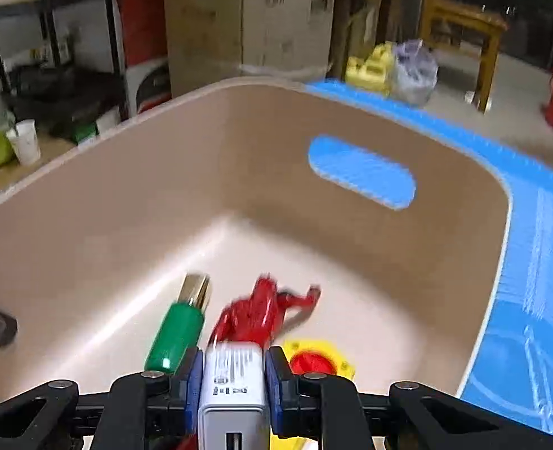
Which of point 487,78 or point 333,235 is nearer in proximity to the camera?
point 333,235

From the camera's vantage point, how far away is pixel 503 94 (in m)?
1.94

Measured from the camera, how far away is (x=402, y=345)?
257mm

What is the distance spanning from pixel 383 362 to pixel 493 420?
189 mm

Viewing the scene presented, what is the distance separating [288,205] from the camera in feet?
1.04

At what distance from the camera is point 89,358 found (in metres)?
0.23

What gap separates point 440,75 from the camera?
195.7 centimetres

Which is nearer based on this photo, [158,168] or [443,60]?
[158,168]

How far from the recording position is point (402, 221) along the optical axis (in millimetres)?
268

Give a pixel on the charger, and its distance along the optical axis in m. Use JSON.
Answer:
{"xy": [234, 401], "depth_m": 0.098}

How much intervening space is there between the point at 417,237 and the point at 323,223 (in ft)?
0.24

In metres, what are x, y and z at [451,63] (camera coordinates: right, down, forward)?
(1.015, -0.935, 2.140)

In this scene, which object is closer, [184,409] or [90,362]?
[184,409]

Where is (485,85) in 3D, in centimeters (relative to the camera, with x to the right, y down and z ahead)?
(95.0, -63.6, 165.3)

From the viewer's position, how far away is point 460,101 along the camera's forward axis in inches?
69.47

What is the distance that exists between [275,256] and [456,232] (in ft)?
0.44

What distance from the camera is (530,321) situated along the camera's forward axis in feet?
0.94

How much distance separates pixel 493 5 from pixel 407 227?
3020 mm
